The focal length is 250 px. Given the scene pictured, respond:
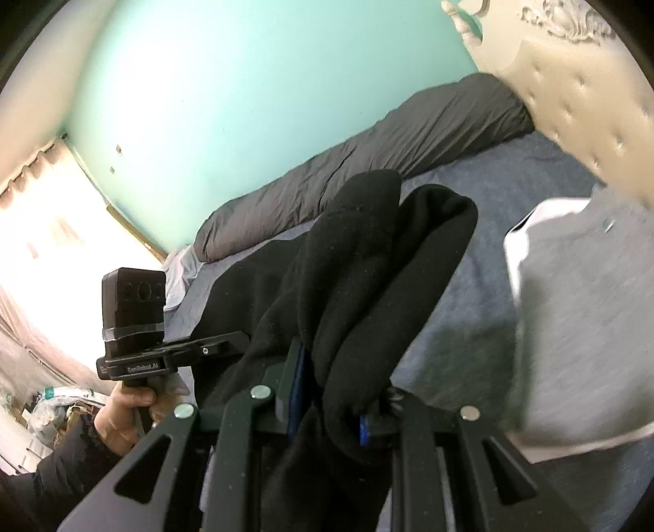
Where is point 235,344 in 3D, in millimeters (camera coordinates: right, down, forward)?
(-67, 47, 175)

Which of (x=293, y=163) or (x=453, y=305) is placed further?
(x=293, y=163)

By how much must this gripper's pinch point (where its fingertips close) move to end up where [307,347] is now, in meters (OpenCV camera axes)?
(-0.009, -0.008, -0.024)

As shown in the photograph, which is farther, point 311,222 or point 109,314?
point 311,222

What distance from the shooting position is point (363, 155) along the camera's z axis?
2.858ft

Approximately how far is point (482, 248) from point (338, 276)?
49.5 centimetres

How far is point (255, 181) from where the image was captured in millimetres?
1366

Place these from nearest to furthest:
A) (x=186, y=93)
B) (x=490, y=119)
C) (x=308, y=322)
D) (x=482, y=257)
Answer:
(x=308, y=322)
(x=482, y=257)
(x=490, y=119)
(x=186, y=93)

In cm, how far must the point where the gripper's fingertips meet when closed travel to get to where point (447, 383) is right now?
31.1

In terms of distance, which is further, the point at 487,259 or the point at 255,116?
the point at 255,116

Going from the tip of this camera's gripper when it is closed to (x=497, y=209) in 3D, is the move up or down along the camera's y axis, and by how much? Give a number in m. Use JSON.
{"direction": "up", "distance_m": 0.209}

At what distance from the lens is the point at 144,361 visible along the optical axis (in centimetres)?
14.5

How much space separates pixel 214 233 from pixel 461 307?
1379mm

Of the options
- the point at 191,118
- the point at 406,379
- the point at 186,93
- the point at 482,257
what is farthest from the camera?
the point at 191,118

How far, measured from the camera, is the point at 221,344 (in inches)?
6.81

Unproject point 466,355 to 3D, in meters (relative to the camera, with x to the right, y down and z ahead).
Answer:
(0.227, 0.121, 0.350)

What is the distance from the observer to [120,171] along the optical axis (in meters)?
1.409

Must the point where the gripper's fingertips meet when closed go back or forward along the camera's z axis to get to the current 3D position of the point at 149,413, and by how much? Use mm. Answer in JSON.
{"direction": "forward", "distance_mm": 49}

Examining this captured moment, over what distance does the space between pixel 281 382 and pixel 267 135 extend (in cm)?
135.1

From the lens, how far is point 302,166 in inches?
43.72

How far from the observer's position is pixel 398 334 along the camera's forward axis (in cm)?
8.5

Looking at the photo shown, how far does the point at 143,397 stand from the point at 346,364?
207 millimetres

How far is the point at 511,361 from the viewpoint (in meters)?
0.291

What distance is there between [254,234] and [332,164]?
0.516m

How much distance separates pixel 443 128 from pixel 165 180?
174.3 cm

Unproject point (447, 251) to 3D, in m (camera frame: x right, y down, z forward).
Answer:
(0.051, -0.012, 0.096)

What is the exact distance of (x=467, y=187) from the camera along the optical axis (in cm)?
61.5
